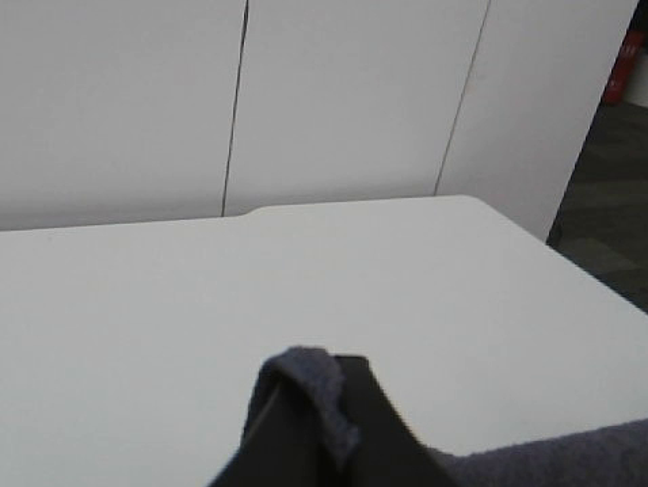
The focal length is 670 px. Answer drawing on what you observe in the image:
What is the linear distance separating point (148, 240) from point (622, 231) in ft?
8.639

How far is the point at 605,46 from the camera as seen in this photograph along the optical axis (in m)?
1.245

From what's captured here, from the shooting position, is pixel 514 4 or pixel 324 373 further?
pixel 514 4

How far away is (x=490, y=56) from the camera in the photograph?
1.079 meters

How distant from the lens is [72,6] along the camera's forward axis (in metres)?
0.726

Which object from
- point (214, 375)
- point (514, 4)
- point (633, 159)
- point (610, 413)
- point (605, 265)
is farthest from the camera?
point (633, 159)

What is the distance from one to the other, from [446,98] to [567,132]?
0.362 meters

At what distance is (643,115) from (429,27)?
4557 millimetres

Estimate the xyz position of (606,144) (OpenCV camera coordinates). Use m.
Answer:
(1.739, -0.610, 4.134)

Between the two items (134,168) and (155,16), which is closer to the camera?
(155,16)

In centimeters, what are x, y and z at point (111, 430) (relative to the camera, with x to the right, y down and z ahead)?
(-17.1, 15.1, 54.6)

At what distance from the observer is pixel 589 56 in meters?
1.227

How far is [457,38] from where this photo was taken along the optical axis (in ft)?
3.352

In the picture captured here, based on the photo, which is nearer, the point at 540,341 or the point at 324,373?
the point at 324,373

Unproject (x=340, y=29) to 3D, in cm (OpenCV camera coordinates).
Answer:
(2.3, -29.1, 90.3)

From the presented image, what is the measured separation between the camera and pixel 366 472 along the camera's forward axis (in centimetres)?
8.1

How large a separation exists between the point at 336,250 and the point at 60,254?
33.7cm

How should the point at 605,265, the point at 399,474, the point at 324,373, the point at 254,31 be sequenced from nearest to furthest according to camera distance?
the point at 399,474, the point at 324,373, the point at 254,31, the point at 605,265

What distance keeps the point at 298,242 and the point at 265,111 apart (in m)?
0.185

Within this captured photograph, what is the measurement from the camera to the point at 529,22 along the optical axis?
1.091 m

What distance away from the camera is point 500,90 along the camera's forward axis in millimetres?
1131

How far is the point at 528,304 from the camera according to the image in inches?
33.19

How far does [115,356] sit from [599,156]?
12.366 feet
